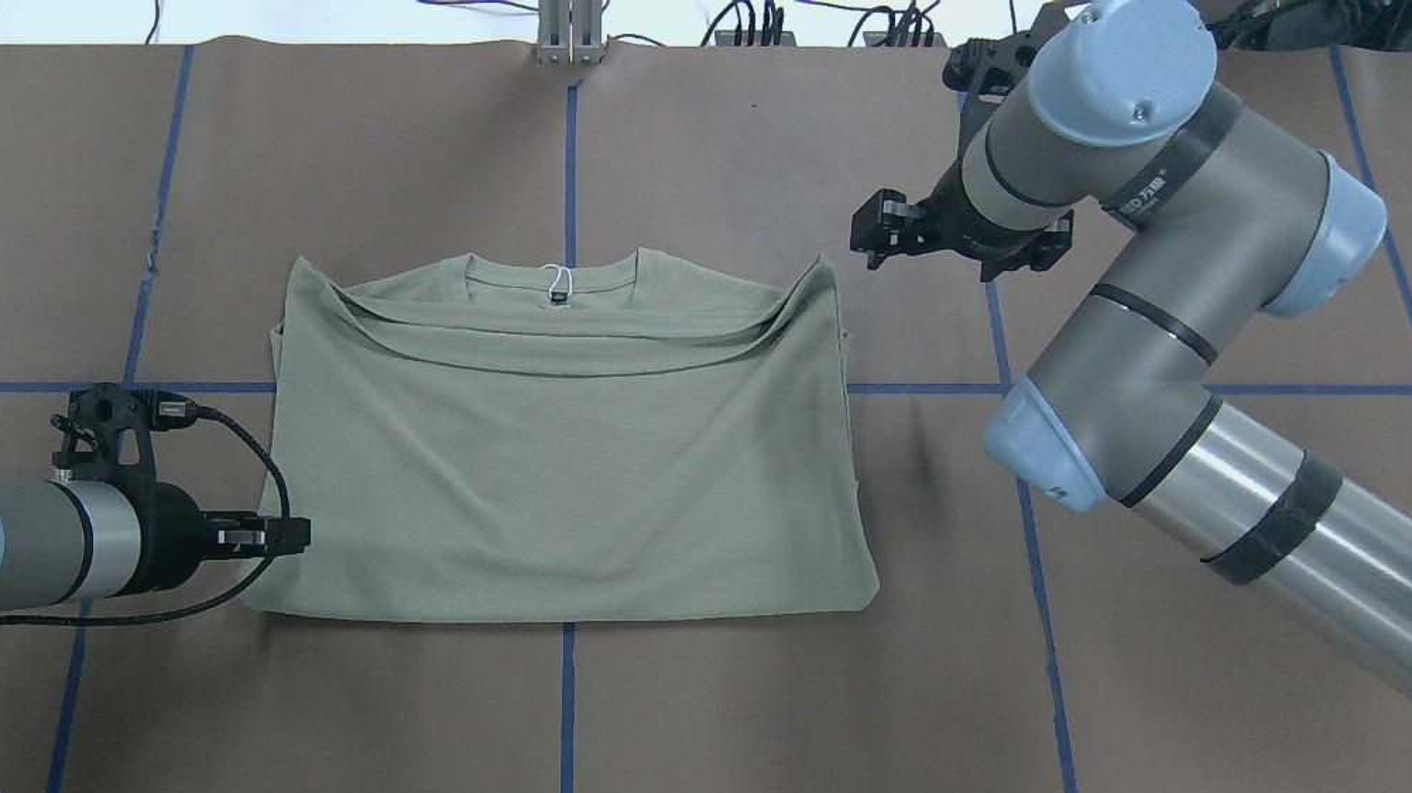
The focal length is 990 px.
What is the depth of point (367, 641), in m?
0.816
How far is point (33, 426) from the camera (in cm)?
88.4
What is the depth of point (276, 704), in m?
0.794
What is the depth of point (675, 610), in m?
0.817
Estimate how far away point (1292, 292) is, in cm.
51.4
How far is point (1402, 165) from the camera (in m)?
0.997
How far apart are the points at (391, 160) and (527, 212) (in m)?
0.147
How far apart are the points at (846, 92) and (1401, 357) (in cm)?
58.3
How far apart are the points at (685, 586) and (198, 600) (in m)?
0.407
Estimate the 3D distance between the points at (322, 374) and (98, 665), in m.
0.305
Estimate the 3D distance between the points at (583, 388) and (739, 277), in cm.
19.0
